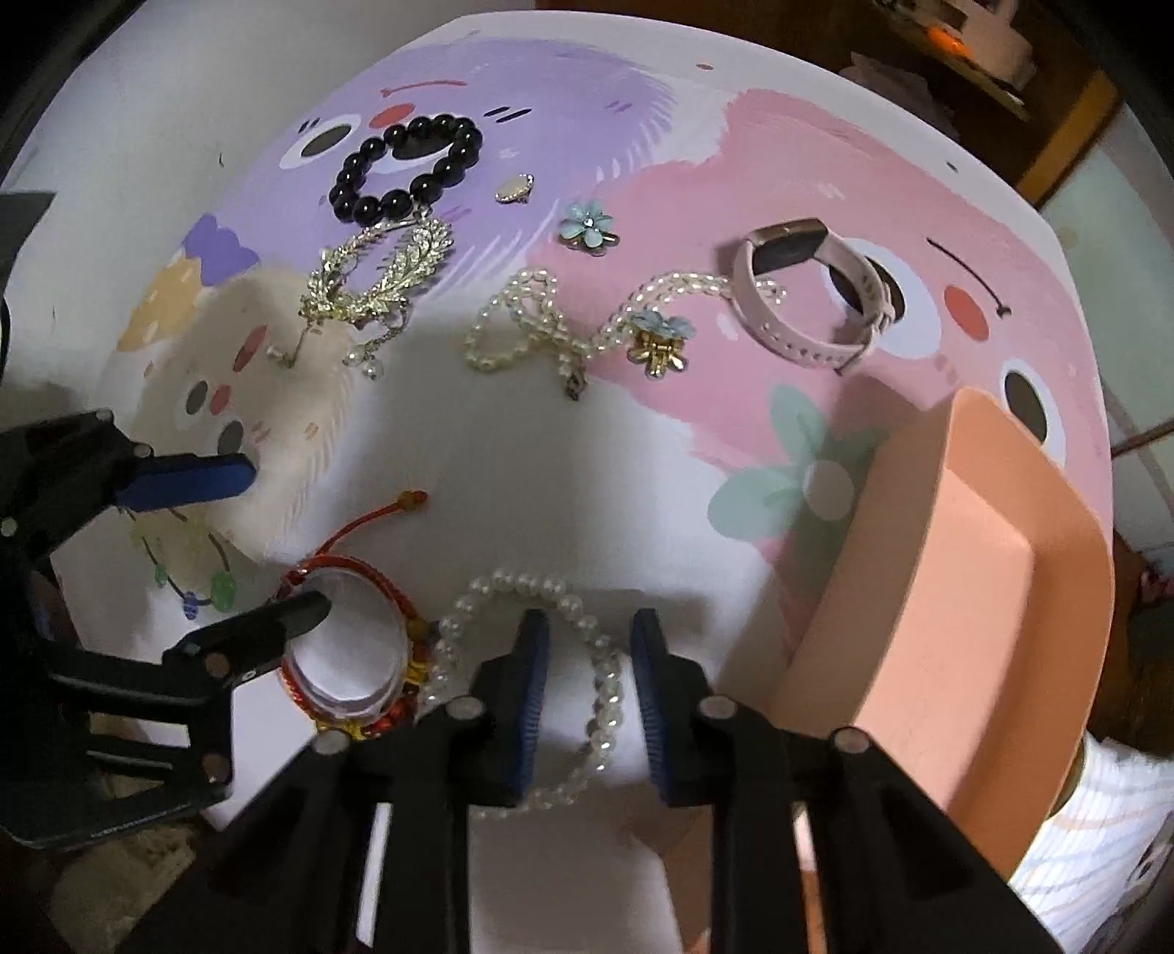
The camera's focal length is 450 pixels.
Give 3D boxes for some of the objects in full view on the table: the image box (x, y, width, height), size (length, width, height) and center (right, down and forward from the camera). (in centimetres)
- pink smart band: [730, 219, 164, 154]; [7.6, 5.7, 2.4]; [9.0, -7.1, 14.5] cm
- blue flower earring: [558, 199, 61, 57]; [2.3, 1.9, 1.6]; [-0.1, -9.8, 15.9] cm

